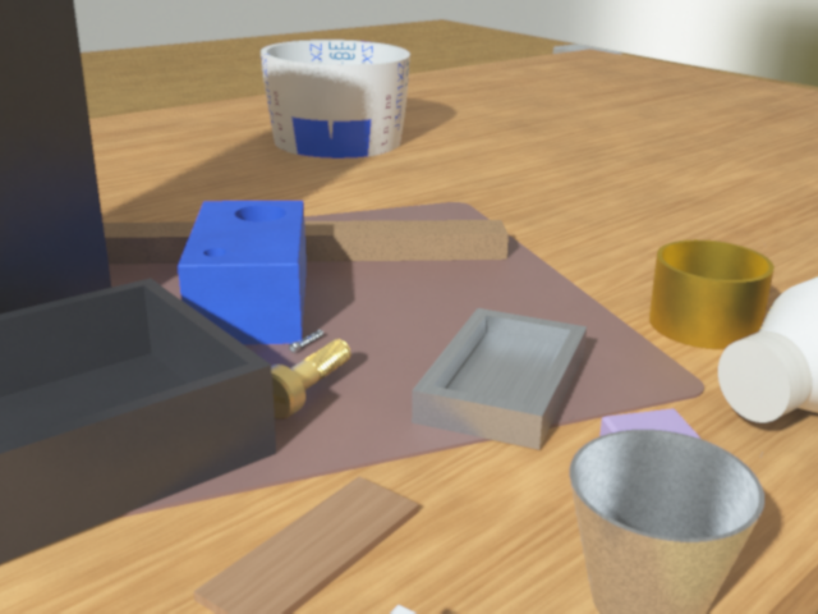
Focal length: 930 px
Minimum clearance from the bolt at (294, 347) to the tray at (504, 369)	6.0 centimeters
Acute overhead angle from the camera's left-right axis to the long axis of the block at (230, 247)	86 degrees
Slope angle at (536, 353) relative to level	0 degrees
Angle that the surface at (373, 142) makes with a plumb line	8 degrees
